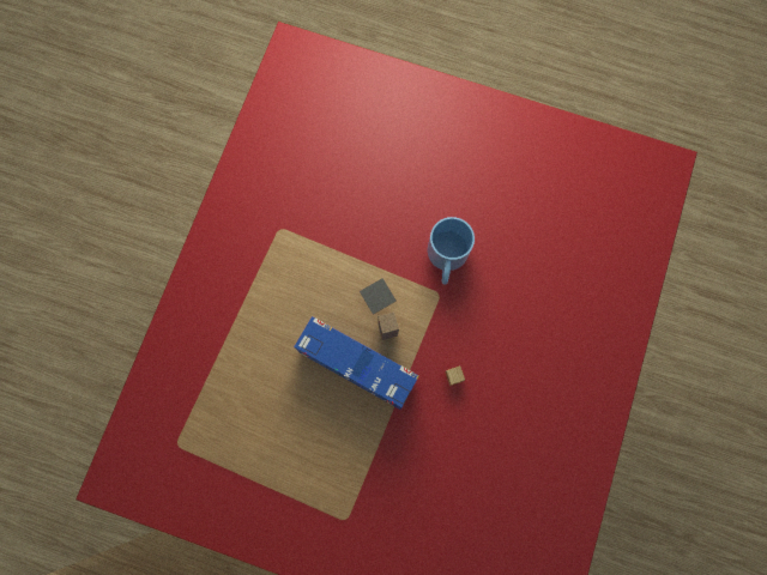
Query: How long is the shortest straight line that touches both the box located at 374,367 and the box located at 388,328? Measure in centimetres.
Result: ~3 cm.
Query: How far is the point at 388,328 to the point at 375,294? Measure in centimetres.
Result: ~11 cm.
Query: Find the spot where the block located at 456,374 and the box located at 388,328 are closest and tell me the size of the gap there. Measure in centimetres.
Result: ~11 cm.
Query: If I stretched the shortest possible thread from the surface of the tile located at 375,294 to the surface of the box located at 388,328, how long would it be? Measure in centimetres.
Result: ~2 cm.
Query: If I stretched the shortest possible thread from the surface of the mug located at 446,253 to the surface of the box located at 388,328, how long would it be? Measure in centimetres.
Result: ~10 cm.
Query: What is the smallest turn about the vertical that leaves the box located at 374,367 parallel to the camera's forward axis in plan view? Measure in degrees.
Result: ~62 degrees.
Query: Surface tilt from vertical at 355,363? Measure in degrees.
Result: ~90 degrees.
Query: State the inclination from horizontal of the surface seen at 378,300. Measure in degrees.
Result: ~0 degrees.
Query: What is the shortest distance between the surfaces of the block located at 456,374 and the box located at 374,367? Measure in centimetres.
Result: ~5 cm.
